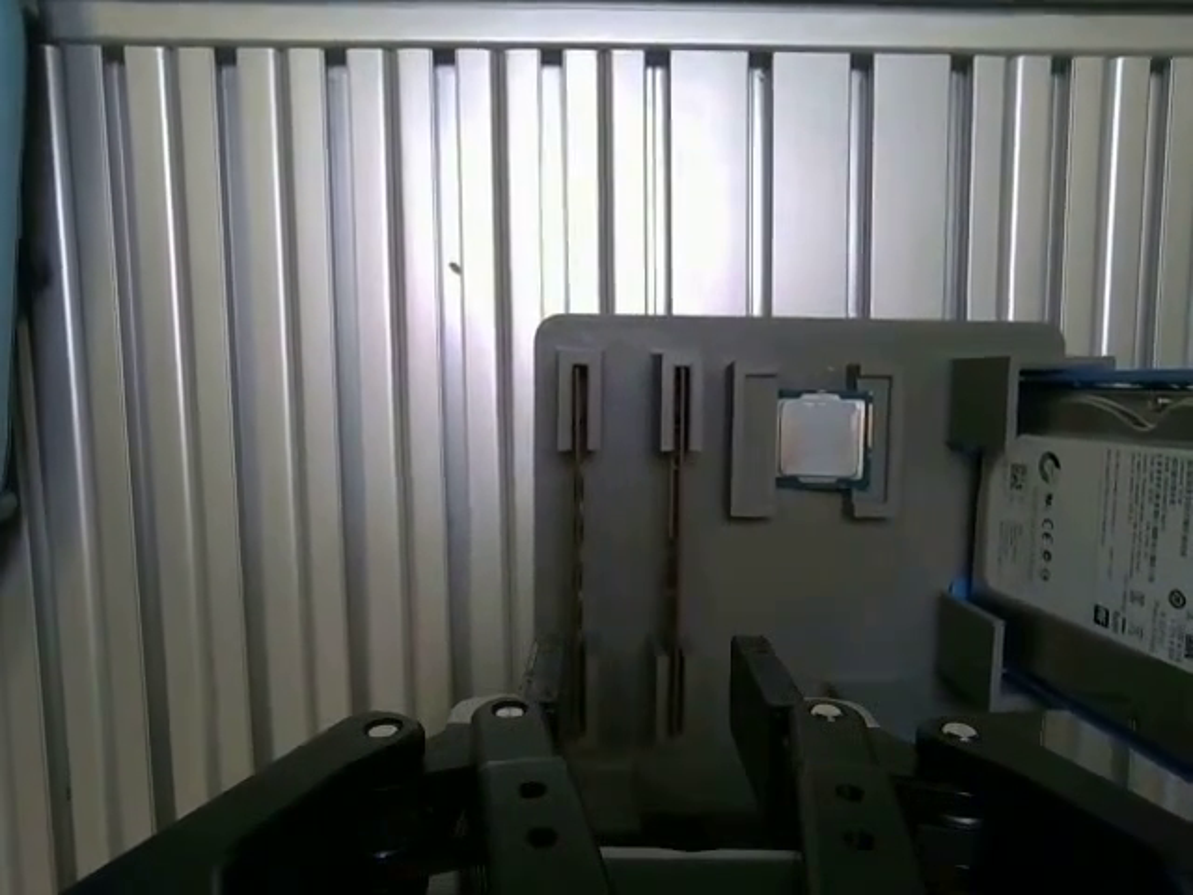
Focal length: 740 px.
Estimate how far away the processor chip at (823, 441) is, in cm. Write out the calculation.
True size ≈ 3.5 cm
Endpoints: (823, 392), (823, 485)
Size in pixels = 485 - 392 = 93 px
Depth = focal length · true size / size in pixels = 740 · 3.5 / 93 = 27.8 cm
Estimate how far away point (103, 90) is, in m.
0.268
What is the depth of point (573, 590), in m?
0.283
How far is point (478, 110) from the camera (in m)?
0.274
